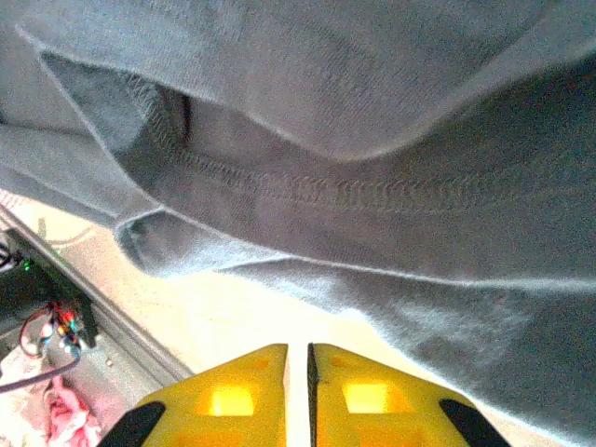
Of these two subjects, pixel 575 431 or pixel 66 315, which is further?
pixel 66 315

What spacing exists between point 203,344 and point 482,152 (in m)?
0.19

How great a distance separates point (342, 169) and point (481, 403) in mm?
78

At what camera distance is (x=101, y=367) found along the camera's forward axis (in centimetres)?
41.0

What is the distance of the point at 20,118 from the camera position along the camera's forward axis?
27.4cm

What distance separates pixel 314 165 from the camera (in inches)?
4.02

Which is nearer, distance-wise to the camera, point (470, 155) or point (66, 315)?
point (470, 155)

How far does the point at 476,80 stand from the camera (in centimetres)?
8.0

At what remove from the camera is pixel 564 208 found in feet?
0.26

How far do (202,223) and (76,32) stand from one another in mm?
55

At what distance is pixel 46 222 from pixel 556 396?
40.1 cm

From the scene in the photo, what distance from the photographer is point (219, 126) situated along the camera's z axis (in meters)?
0.11

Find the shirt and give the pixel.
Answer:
(372, 121)

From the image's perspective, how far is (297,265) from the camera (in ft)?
0.39

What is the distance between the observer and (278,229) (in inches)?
4.12

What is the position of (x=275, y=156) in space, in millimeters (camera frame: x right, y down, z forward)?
(-5, -19, 103)

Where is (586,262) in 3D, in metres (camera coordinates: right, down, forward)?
(0.062, 0.008, 0.076)

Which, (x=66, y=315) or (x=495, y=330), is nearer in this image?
(x=495, y=330)
